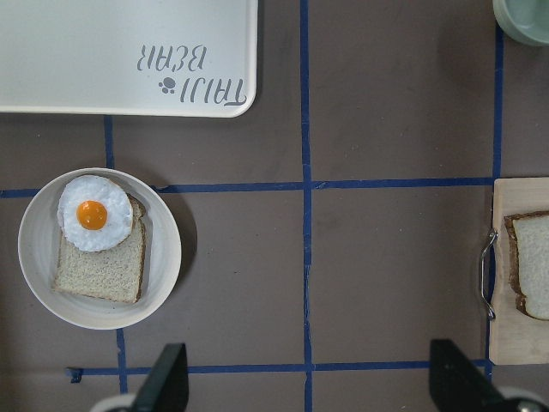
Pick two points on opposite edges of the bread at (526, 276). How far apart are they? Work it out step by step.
Actual size ≈ 12.4 cm
Edges: (526, 214), (526, 315)
Size in pixels = 315 − 214 = 101 px
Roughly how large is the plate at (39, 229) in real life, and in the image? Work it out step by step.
Actual size ≈ 19.6 cm
Edges: (18, 248), (180, 248)
Size in pixels = 180 − 18 = 162 px
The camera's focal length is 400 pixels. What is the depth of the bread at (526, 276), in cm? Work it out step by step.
Distance from the camera = focal length × actual size / size in pixels = 400 × 12.4 / 101 = 49.1 cm
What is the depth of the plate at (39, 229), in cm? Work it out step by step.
Distance from the camera = focal length × actual size / size in pixels = 400 × 19.6 / 162 = 48.4 cm
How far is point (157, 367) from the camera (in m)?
0.126
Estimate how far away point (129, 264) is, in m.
0.491
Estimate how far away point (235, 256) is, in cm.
50.8
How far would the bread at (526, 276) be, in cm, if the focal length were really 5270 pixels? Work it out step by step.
Distance from the camera = focal length × actual size / size in pixels = 5270 × 12.4 / 101 = 647.0 cm
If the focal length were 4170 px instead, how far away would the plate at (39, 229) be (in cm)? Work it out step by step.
Distance from the camera = focal length × actual size / size in pixels = 4170 × 19.6 / 162 = 504.5 cm
